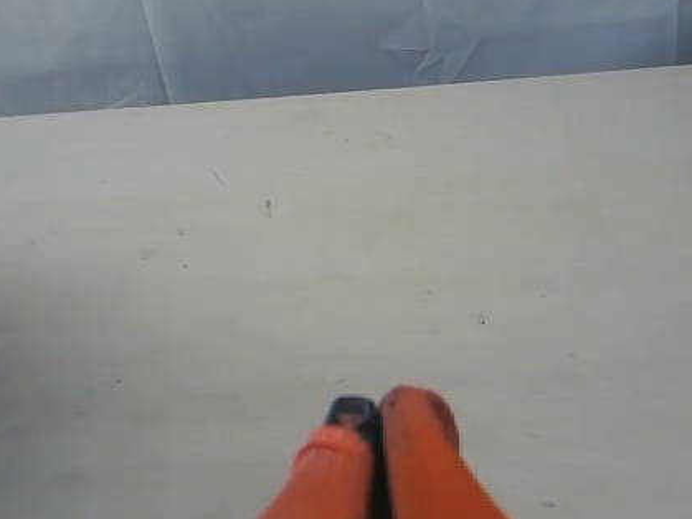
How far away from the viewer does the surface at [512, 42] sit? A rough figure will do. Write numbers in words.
seventy-two centimetres

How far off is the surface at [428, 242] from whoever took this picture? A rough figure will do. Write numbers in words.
forty-eight centimetres

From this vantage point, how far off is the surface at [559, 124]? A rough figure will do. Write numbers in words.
fifty-eight centimetres

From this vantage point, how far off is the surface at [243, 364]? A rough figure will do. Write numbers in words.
forty-one centimetres

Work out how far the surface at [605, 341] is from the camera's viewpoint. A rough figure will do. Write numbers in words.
thirty-nine centimetres

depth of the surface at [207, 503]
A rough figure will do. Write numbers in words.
thirty-four centimetres

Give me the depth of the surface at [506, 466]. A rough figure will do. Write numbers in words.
thirty-four centimetres

